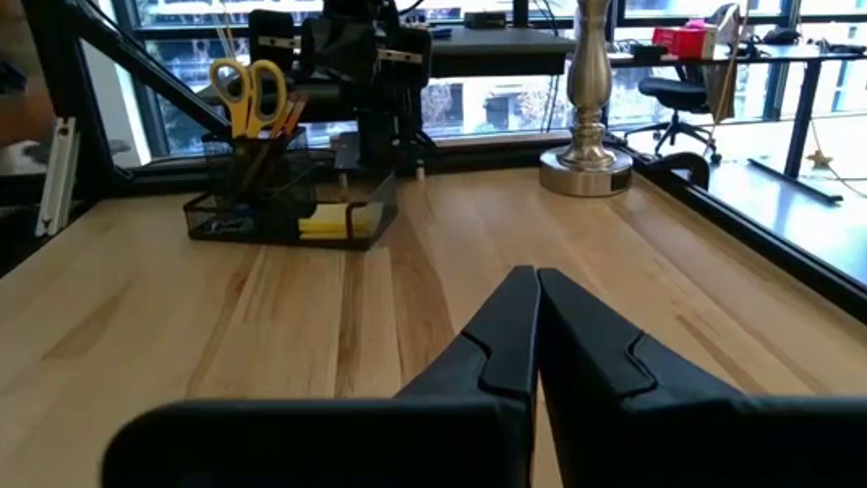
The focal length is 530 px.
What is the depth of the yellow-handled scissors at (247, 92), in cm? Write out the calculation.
True span ~ 7.5 cm
Endpoints: (247, 67), (247, 136)
Span in pixels = 136 - 67 = 69 px
Distance from the camera = focal length * true span / span in pixels = 530 * 7.5 / 69 = 57.6 cm
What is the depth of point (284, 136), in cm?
56.5
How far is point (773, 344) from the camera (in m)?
0.40
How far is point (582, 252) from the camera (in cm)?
53.5
